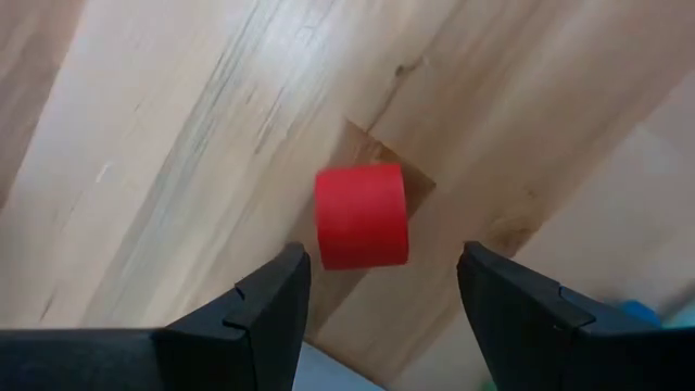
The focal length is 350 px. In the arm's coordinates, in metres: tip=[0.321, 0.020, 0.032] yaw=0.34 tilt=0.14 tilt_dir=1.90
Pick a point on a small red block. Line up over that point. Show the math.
Small red block: pixel (362, 215)
Spot straight below the gripper: (381, 253)
Offset right in the picture ≈ -0.006 m
Offset up in the picture ≈ 0.014 m
Picture right, in the arm's axes = (cos(yaw), sin(yaw)) = (cos(0.34), sin(0.34)) = (0.943, 0.333)
Picture up, in the arm's axes = (-sin(yaw), cos(yaw)) = (-0.333, 0.943)
Move = offset right × picture right + offset up × picture up = -0.006 × (0.943, 0.333) + 0.014 × (-0.333, 0.943) = (-0.010, 0.011) m
New position = tip + move = (0.321, 0.020) + (-0.010, 0.011) = (0.311, 0.031) m
Length of the move = √((-0.010)² + 0.011²) = 0.015 m
Lined up before moving (within 0.02 m)? 0.015 < 0.02, so yes
